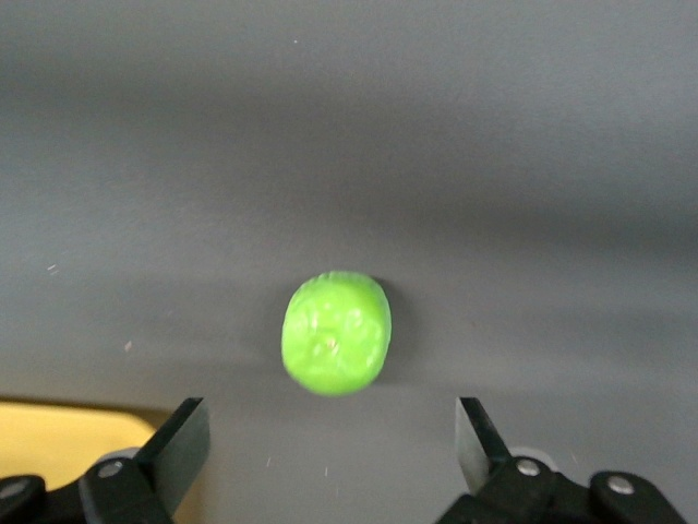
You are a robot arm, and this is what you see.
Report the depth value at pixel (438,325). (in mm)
294 millimeters
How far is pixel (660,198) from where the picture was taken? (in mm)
285 millimeters
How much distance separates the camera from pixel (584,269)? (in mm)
289 millimeters
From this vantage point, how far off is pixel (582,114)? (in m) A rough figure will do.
0.29 meters
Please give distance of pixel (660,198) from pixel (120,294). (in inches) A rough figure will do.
15 inches
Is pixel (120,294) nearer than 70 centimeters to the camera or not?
yes
